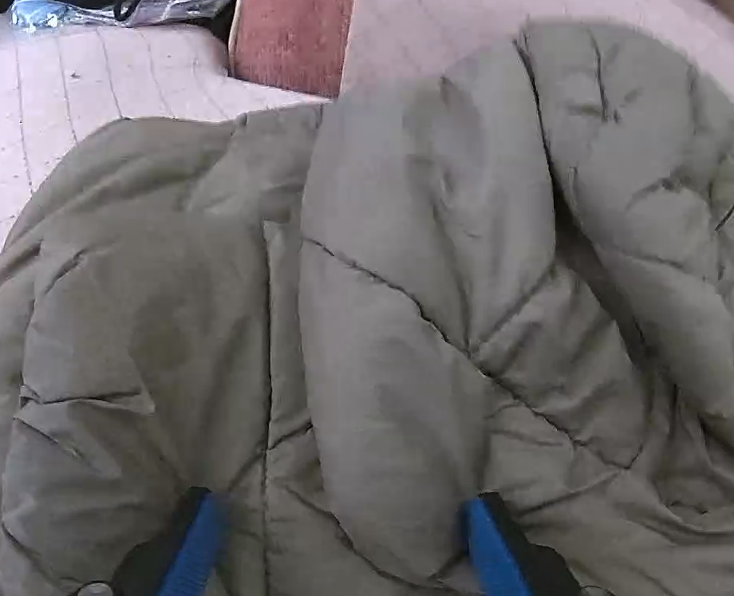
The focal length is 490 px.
Point (547, 205) is how far from the camera? Reply in plain English.
Answer:
Close to 0.12 m.
Estimate depth: point (222, 411). Reply in plain English.
Answer:
0.11 m or so.
What's the z-distance of point (582, 212) from the camera? Reply in plain English.
Answer:
Point (582, 212) sits about 0.12 m away.
Report the depth value at point (521, 199). Reply in plain English.
Answer:
Maybe 0.12 m.
what depth is point (126, 244) at
Reply in plain English.
Answer:
About 0.12 m from the camera.
What's the depth of point (704, 167) in this frame? Reply in plain English.
Answer:
It's roughly 0.12 m from the lens.
How far is point (50, 440) from me, looking through this camera? Reply in plain English.
Answer:
It's 0.09 m away.
